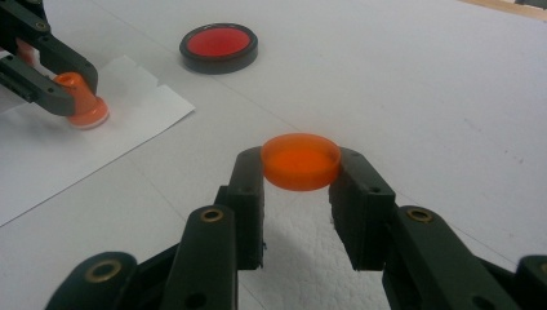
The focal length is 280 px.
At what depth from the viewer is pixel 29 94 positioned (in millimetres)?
166

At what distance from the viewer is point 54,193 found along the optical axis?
159mm

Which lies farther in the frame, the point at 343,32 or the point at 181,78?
the point at 343,32

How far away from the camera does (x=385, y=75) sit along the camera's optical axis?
0.753 ft

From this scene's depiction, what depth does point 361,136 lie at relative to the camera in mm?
184

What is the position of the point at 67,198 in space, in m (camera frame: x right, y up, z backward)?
(-0.115, -0.025, -0.156)

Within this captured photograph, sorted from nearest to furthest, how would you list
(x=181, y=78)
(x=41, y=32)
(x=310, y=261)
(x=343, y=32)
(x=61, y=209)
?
(x=310, y=261) < (x=61, y=209) < (x=41, y=32) < (x=181, y=78) < (x=343, y=32)

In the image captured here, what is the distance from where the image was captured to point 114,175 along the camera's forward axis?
16.7 centimetres

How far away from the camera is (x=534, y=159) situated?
0.168 meters

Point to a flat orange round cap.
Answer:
(299, 160)

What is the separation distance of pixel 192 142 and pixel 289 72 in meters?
0.104

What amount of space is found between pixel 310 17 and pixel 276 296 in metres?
0.284

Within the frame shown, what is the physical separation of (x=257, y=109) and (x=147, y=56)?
0.130 meters

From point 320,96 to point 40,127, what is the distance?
202 millimetres

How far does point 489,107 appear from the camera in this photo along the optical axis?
20.1 centimetres

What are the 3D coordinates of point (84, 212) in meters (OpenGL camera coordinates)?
(-0.102, -0.031, -0.150)

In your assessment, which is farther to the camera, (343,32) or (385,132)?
(343,32)

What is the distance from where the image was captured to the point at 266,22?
29.8cm
